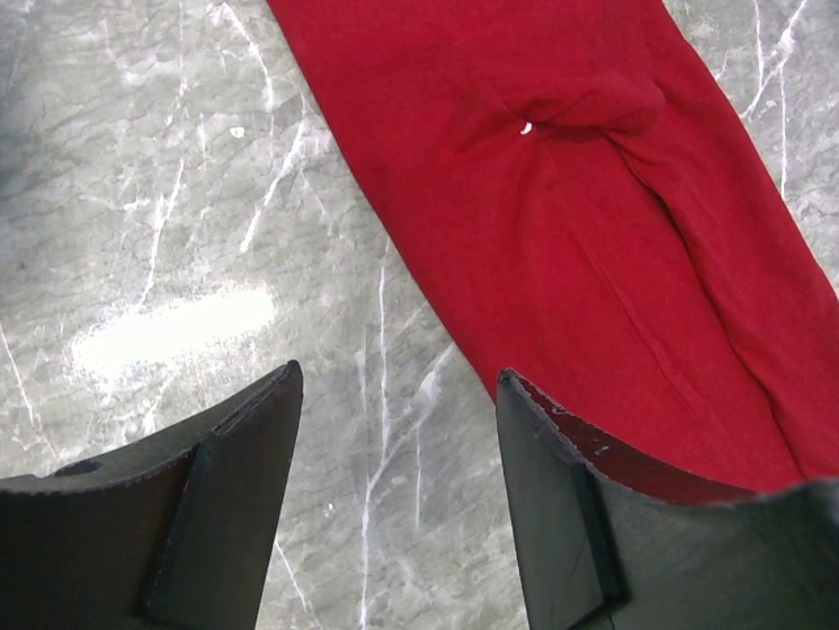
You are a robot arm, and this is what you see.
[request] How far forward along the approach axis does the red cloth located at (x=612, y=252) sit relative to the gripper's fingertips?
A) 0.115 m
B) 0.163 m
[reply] B) 0.163 m
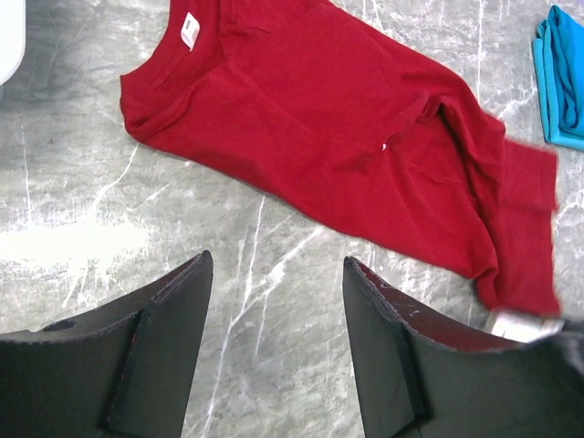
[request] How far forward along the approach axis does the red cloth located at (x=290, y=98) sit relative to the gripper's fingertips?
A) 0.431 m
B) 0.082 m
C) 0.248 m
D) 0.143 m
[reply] C) 0.248 m
